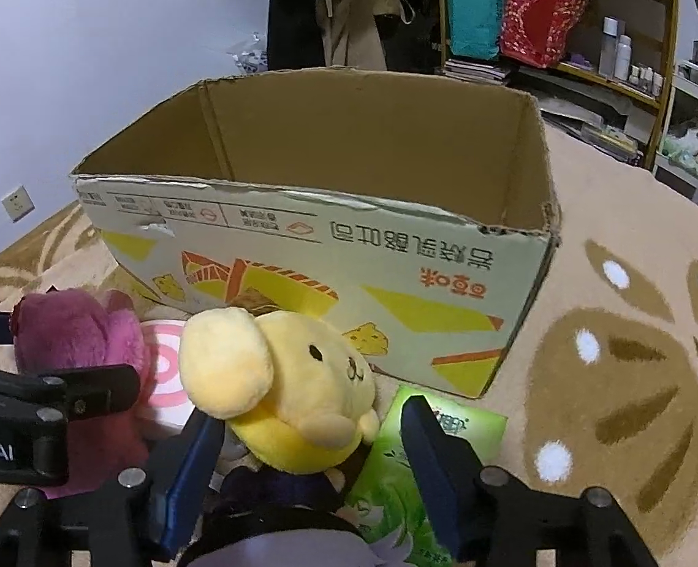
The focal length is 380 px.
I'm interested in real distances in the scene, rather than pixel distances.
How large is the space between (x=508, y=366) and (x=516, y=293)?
0.286ft

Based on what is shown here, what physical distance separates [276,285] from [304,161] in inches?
5.88

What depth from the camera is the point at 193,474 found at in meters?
0.073

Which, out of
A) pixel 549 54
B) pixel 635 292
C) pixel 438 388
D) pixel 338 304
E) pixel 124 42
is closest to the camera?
pixel 338 304

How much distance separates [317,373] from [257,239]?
6.5 centimetres

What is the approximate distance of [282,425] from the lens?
10.0 centimetres

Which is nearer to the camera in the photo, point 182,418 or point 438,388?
point 182,418

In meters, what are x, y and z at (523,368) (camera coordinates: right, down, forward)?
(0.098, 0.045, 0.191)

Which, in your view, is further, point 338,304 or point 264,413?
point 338,304

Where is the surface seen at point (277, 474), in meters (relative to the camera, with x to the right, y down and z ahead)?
(-0.027, 0.076, 0.135)

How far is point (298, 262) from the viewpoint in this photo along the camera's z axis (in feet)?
0.502

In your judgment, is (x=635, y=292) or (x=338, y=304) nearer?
(x=338, y=304)

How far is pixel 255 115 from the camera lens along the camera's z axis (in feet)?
0.874

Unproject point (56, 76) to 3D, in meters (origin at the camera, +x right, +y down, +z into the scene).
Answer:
(-0.813, -0.620, 0.720)

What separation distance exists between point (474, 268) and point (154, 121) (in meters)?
0.230

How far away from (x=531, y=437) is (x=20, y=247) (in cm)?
54.2

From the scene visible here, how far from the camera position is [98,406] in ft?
0.335

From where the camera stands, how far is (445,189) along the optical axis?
26.0 cm

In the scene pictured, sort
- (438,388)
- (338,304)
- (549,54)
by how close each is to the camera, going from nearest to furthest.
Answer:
(338,304)
(438,388)
(549,54)

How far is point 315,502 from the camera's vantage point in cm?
12.5

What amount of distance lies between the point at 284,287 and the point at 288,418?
0.260 feet

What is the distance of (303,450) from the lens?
4.16 inches

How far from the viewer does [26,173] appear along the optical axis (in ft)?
2.550
